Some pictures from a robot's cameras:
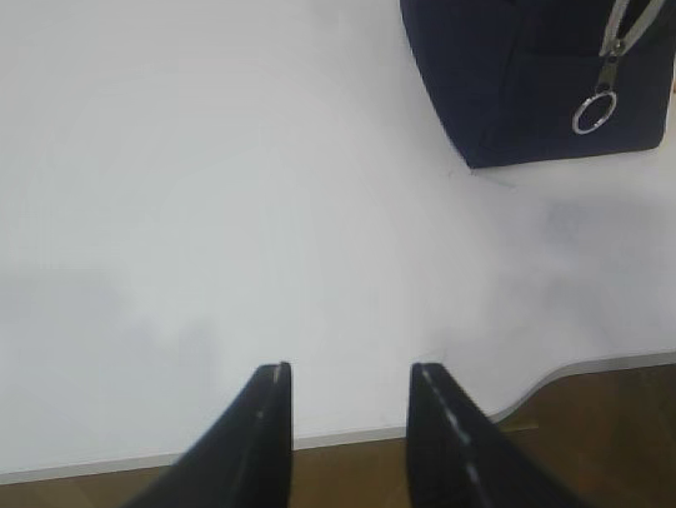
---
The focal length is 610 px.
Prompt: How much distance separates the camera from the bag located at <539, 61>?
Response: 290 millimetres

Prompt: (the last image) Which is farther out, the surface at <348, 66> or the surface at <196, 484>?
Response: The surface at <348, 66>

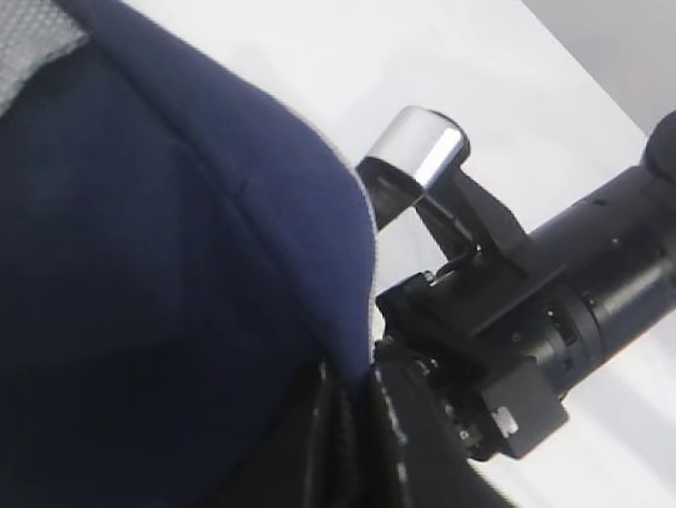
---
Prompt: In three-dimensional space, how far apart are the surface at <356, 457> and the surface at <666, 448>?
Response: 496 millimetres

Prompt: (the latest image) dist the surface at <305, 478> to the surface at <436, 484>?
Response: 16 millimetres

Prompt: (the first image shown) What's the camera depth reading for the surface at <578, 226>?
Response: 330 millimetres

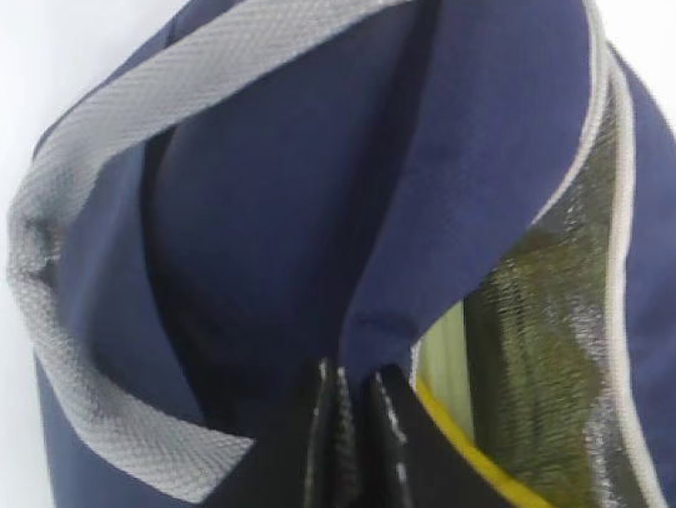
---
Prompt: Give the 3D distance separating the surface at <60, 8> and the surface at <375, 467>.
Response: 197 millimetres

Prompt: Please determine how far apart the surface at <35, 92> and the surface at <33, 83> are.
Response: 4 millimetres

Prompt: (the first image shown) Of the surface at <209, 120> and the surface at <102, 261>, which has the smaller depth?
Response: The surface at <102, 261>

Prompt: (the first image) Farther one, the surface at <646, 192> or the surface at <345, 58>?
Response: The surface at <345, 58>

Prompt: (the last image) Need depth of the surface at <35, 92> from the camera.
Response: 210 millimetres

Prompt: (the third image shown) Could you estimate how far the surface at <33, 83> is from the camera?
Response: 211 millimetres

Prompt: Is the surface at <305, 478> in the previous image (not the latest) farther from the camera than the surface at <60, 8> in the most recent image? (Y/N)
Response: N

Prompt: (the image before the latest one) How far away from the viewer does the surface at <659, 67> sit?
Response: 722 millimetres

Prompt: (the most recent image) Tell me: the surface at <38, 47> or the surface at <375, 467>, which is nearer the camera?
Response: The surface at <375, 467>

